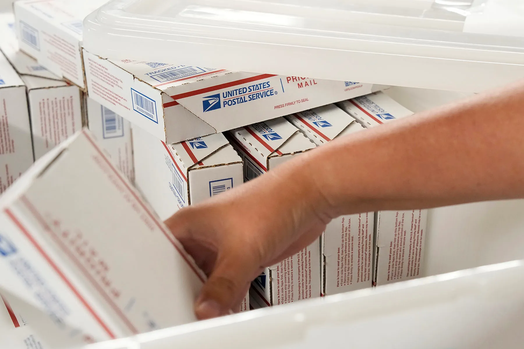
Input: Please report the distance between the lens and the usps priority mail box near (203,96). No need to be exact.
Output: Roughly 25 inches from the viewpoint.
